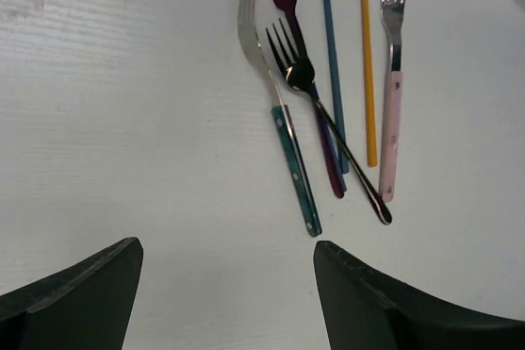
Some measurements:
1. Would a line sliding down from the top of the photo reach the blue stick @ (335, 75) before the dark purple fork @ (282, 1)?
no
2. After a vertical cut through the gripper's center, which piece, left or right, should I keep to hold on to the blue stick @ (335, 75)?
right
